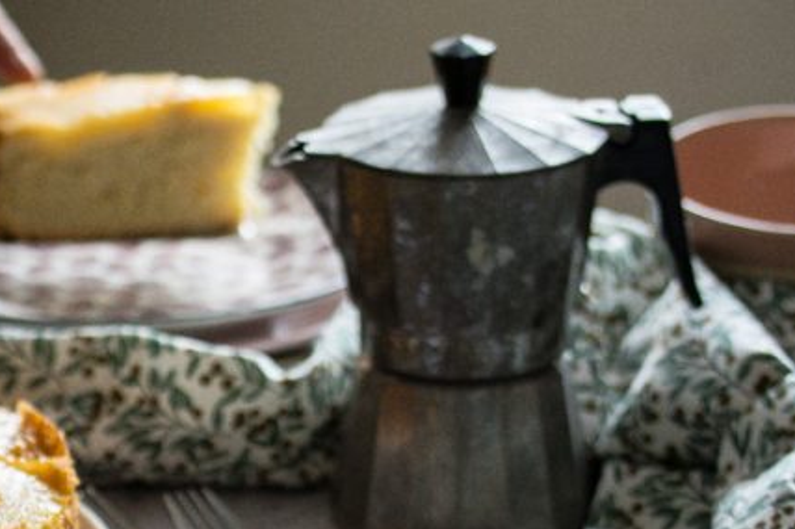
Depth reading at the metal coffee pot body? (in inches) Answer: 37.1 inches
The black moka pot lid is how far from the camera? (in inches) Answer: 36.6 inches
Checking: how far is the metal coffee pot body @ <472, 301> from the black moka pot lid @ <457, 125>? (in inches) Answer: 2.3 inches
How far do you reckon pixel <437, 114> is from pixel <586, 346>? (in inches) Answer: 6.0 inches
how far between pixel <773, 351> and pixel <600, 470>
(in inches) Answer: 3.2 inches
